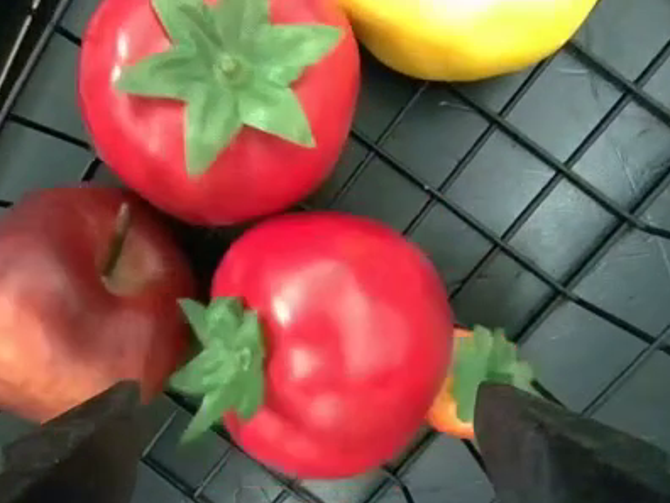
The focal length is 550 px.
Prompt: If the gripper were directly over the red tomato at [332, 346] but should be over the lemon, which way should it shift to correct the error, left or right?
1: right 2: left
Response: 1: right

Prompt: In the camera image, which one lacks the other on its left side: the red apple or the red tomato at [332, 346]?
1: the red apple 2: the red tomato
Response: 1: the red apple

Prompt: Hauling the red apple over to the lemon, which side of the red apple is the trailing side, left or right?
1: right 2: left
Response: 2: left

